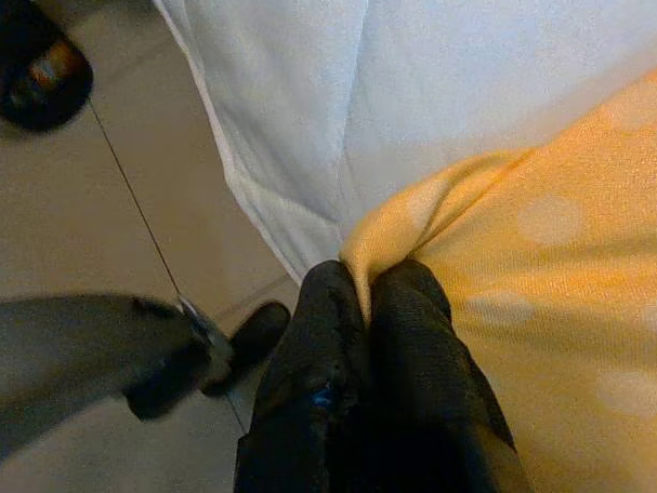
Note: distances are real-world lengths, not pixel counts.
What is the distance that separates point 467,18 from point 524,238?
2.08 inches

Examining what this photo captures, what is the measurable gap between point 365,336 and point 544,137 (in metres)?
0.058

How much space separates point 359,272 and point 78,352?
27.6 cm

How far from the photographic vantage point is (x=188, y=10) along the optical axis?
17.4cm

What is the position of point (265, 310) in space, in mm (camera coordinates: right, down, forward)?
(-100, 103, 683)

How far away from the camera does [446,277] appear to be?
0.098 metres

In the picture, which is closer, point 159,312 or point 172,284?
point 159,312

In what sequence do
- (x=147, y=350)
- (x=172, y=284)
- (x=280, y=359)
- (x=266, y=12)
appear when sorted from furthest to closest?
(x=172, y=284), (x=147, y=350), (x=266, y=12), (x=280, y=359)

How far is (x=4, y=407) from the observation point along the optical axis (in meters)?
0.235

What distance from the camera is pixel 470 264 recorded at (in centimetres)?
9.6

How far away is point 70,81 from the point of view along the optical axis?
0.855 meters

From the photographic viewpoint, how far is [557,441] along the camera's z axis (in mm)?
88

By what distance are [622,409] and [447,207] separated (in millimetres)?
52

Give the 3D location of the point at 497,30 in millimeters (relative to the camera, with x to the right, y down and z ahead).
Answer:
(38, -48, 97)

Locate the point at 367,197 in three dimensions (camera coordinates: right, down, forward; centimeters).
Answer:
(1.0, -1.3, 11.4)

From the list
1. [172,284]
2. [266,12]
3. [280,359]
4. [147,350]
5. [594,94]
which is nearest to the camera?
[280,359]

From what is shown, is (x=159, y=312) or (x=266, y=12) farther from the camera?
(x=159, y=312)

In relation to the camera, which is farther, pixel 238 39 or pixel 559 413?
pixel 238 39

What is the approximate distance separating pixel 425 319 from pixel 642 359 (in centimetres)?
4.6

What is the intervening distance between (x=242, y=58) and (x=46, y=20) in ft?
3.035

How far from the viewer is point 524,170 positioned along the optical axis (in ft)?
0.300

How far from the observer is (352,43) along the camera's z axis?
0.118 metres

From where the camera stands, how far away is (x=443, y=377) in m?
0.062
